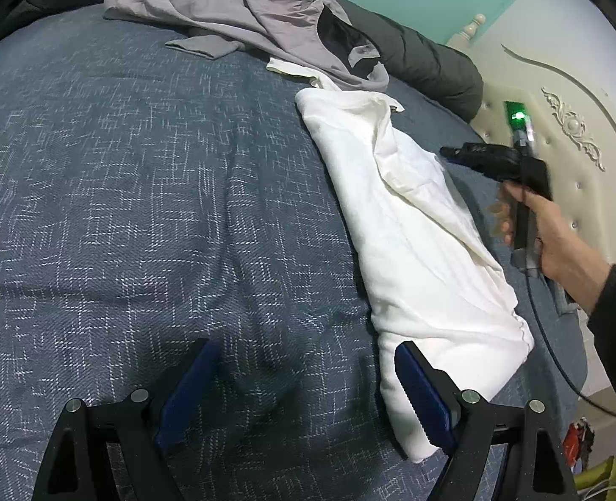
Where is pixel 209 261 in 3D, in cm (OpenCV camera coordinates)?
(-5.1, 0.5, 12.9)

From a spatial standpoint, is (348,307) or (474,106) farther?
(474,106)

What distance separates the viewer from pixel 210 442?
84mm

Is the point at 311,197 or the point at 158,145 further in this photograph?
the point at 311,197

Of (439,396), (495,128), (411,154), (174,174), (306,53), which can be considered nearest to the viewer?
(439,396)

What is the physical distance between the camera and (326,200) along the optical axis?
19.0 centimetres

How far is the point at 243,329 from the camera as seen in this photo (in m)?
0.12

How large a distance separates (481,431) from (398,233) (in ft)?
0.47

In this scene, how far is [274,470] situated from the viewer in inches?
3.63

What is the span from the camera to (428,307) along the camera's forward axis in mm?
153

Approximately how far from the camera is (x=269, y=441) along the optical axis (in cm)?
10.0

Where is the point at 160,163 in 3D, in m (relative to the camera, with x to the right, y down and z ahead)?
(-0.088, -0.054, 0.135)

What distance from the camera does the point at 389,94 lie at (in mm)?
531

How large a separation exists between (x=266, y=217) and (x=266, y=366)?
3.29 inches

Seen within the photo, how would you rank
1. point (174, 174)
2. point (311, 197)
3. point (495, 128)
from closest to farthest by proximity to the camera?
point (174, 174) < point (311, 197) < point (495, 128)

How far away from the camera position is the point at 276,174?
0.18 meters

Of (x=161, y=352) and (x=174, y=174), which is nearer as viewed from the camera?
(x=161, y=352)

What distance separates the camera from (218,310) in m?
0.12

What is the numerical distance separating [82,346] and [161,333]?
0.134ft

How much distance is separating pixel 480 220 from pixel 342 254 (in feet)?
1.07

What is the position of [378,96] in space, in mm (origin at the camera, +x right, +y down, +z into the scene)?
(77, -170, 247)

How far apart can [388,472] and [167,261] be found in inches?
6.73

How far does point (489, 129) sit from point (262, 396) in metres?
1.14
